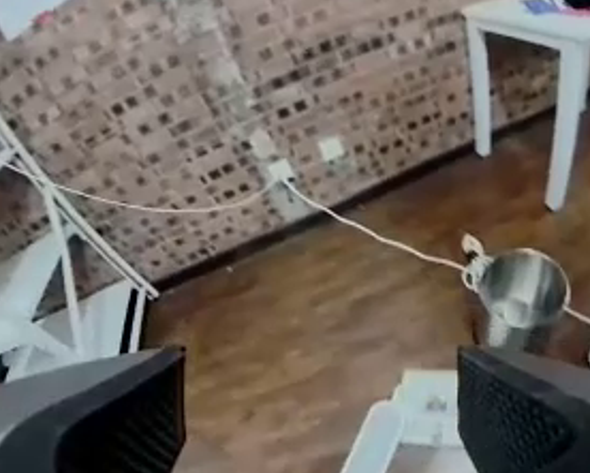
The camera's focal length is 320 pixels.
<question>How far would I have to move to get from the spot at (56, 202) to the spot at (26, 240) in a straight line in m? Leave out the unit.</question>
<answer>0.361</answer>
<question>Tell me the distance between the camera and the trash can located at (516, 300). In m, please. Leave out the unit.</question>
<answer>0.906</answer>
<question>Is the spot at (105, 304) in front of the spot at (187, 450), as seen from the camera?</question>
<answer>no</answer>
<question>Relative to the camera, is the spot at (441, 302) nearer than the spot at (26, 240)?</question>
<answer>yes</answer>
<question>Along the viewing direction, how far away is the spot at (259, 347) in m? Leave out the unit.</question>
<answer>1.275</answer>
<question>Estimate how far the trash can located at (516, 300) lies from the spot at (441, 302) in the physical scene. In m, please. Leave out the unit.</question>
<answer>0.265</answer>
